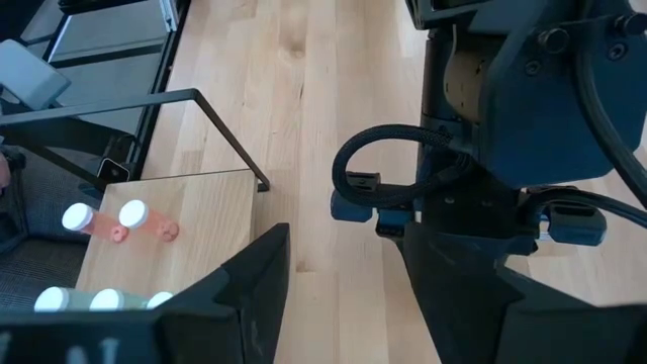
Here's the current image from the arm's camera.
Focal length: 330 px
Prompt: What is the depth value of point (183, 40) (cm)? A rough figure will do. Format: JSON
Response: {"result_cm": 58}

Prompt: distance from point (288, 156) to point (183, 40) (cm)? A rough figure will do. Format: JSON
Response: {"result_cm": 33}

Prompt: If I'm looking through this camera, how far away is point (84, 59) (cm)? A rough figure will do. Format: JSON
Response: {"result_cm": 62}

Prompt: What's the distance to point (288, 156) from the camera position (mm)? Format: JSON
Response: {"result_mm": 427}

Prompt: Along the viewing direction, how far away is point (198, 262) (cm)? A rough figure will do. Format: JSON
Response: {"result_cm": 34}

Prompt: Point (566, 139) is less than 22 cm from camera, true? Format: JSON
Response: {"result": true}

